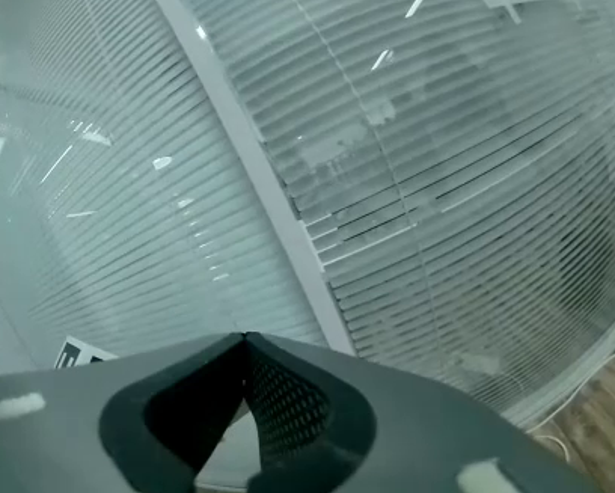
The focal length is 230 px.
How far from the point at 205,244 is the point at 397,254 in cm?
32.0

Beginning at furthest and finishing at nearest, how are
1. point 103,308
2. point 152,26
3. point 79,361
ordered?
point 103,308
point 152,26
point 79,361

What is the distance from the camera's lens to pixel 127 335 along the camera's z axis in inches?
16.98

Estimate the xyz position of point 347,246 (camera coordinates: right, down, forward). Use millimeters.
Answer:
(63, 0, 366)

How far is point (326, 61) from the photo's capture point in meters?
0.278

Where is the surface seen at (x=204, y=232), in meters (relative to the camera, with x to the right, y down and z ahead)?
(-0.175, -0.022, 0.360)

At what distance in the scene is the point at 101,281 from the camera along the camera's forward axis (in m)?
0.385

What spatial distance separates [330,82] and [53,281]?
0.823m

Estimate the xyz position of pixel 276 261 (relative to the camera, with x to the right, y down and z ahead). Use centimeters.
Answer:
(-5.1, 2.6, 38.0)

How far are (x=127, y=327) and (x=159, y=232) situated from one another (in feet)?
0.935

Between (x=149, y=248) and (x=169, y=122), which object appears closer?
(x=169, y=122)

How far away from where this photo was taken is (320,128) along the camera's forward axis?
1.018ft

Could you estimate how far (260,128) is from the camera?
303 mm

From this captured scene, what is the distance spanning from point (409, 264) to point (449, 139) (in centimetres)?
20.4

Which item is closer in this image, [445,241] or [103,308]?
[445,241]

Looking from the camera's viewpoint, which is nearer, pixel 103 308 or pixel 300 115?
pixel 300 115

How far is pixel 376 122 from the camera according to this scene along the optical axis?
31.0 cm

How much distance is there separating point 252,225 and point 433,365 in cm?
46.6

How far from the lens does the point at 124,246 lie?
0.361 metres

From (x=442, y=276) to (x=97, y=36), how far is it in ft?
2.707

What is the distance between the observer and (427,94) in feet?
0.971

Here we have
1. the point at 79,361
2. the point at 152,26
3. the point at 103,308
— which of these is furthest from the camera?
the point at 103,308

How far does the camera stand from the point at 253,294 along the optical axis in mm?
398
